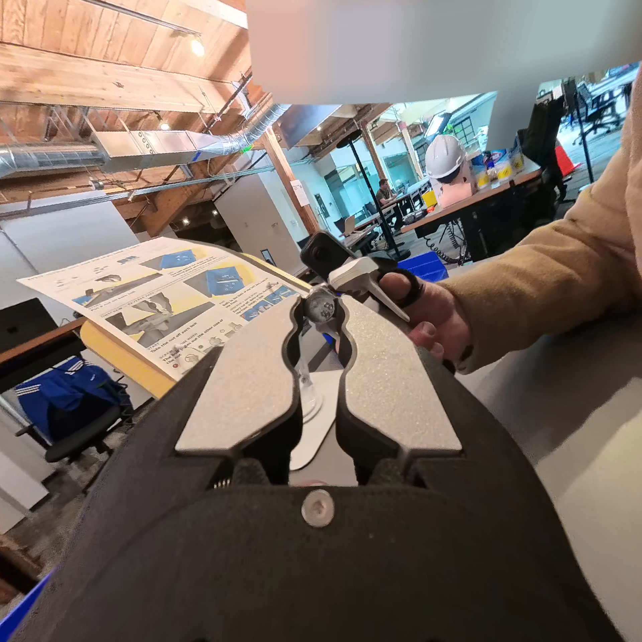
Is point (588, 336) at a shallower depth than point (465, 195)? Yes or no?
Yes.

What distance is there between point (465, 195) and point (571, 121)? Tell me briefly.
Somewhere around 430 centimeters.

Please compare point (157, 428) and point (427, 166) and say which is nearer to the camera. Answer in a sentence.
Point (157, 428) is closer.

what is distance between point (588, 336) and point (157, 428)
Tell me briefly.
Just about 47 centimeters.

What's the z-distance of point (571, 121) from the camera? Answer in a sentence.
Its depth is about 399 centimeters.

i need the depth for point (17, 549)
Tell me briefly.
Depth: 173 centimeters.

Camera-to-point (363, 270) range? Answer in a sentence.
That's 19 centimeters.

